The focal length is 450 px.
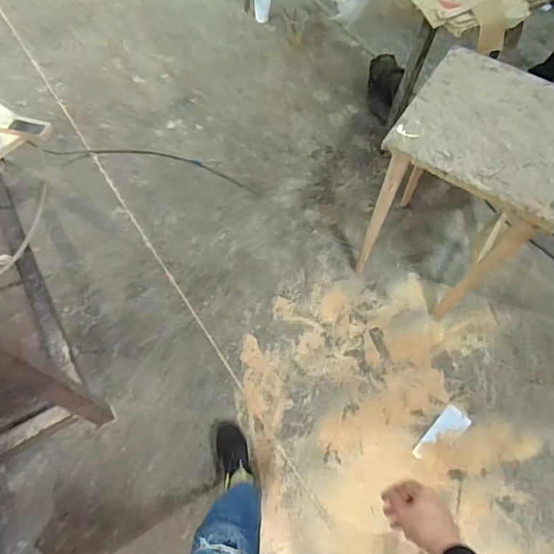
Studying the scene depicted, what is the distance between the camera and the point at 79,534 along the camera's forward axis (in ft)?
4.140

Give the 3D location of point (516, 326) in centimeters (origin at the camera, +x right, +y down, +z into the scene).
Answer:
(84.2, 17.1, 160.3)

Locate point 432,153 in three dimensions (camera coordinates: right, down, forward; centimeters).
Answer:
(36.6, -29.3, 105.6)

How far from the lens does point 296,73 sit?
215.4 centimetres

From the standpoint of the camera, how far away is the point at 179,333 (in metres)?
1.504

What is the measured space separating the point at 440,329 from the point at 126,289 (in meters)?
1.094

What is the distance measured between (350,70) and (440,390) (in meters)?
1.657

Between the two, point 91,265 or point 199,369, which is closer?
point 199,369

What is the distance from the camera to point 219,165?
183.2 centimetres

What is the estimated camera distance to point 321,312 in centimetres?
157.4

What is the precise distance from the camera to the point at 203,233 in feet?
5.636

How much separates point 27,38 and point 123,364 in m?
1.775

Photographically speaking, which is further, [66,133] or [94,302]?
[66,133]

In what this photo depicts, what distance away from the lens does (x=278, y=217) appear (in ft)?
5.939

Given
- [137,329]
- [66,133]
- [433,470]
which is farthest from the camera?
[66,133]

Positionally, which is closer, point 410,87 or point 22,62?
point 410,87

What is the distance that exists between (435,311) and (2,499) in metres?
1.428

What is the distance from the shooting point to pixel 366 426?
1.402 m

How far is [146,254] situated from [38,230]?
1.351ft

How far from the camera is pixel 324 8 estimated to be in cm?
239.1

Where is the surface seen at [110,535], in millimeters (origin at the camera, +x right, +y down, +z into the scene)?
(-453, 703, 1265)

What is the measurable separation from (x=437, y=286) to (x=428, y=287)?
1.17 inches

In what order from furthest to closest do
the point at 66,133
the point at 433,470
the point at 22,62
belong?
the point at 22,62 → the point at 66,133 → the point at 433,470
